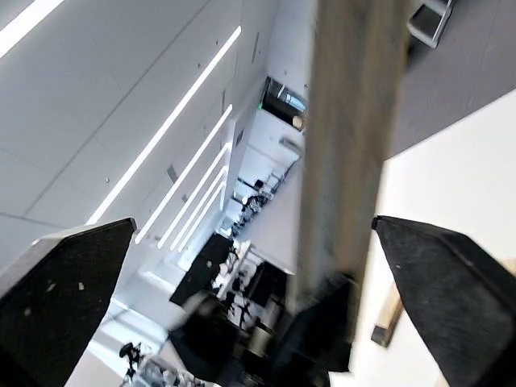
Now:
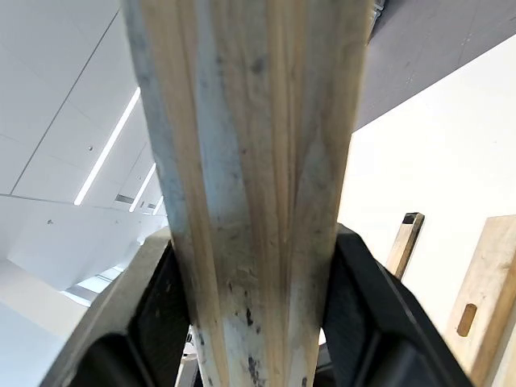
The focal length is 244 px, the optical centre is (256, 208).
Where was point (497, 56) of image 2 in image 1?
[490, 110]
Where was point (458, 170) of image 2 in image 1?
[455, 216]
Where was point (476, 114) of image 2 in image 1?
[471, 163]
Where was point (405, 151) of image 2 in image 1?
[405, 197]
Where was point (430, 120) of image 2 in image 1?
[428, 168]
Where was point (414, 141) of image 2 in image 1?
[413, 187]
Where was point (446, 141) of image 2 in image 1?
[443, 188]
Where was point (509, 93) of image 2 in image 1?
[502, 144]
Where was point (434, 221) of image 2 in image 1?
hidden
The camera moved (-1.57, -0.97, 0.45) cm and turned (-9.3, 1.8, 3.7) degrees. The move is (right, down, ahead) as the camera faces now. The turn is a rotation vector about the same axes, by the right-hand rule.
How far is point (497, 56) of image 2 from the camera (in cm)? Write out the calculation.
Match in image 1: (490, 110)
Lens distortion: too large to triangulate
Depth ≈ 34.7 cm
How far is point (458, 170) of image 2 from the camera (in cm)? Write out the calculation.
Match in image 1: (455, 216)
Lens distortion: small
Corrected for the turn = (455, 216) rotated by (9.3, -1.8, -3.7) degrees = (444, 164)
Disparity in x = 444 − 458 = -14 px
Pixels from centre = 444 − 256 = 188 px
Depth = (focal length × move right − pixels from centre × move ahead) ÷ disparity = (244 × (-1.57) − 188 × 0.45) ÷ (-14) = (-383.08 − 84.6) ÷ (-14) = -467.68 ÷ (-14) = 33.4 cm
